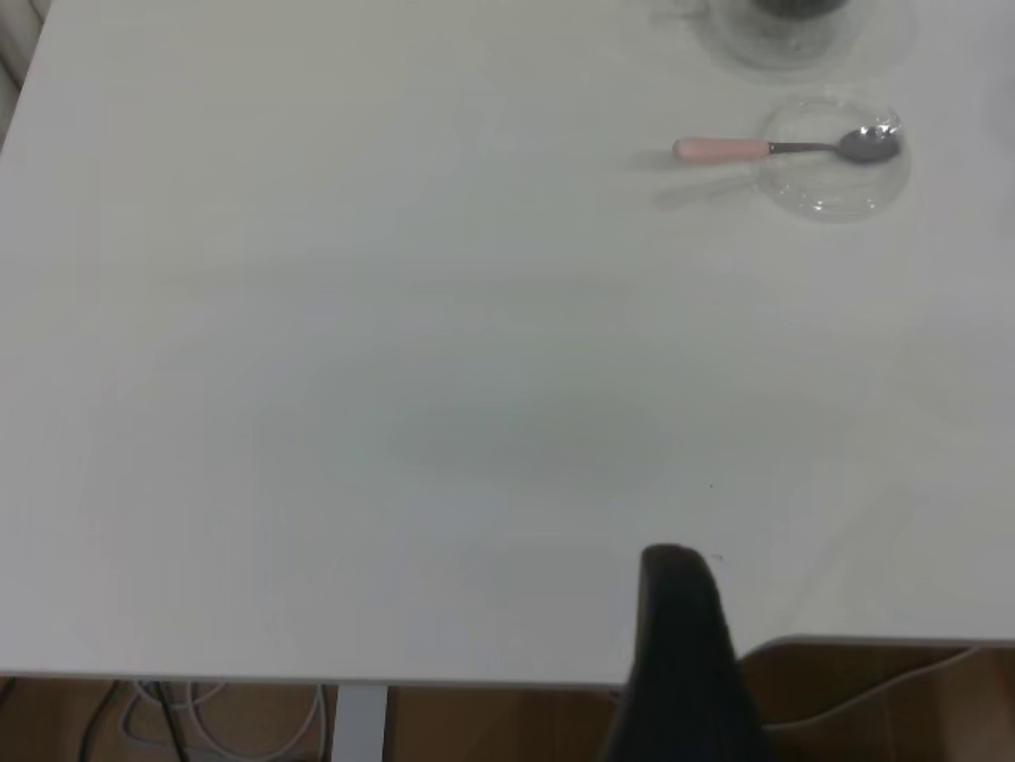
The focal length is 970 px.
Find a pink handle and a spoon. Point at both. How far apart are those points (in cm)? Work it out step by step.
Pink handle: pixel (692, 150), depth ≈ 57.0 cm
Spoon: pixel (868, 143), depth ≈ 56.9 cm
Offset in the image plane ≈ 10.1 cm
Depth offset = 57.0 - 56.9 = 0.1 cm
Total distance = sqrt(offset in the image plane^2 + depth offset^2) = sqrt(10.1^2 + 0.1^2) = 10.1 cm
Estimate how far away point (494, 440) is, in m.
0.493
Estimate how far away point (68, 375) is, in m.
0.513
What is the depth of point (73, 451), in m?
0.494
